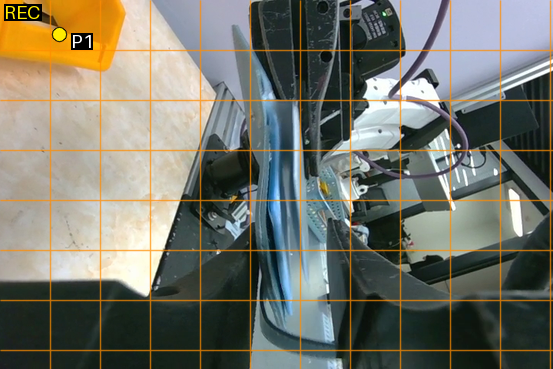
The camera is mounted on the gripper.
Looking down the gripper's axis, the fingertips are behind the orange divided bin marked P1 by 20.6 cm.
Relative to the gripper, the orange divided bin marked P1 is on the left.
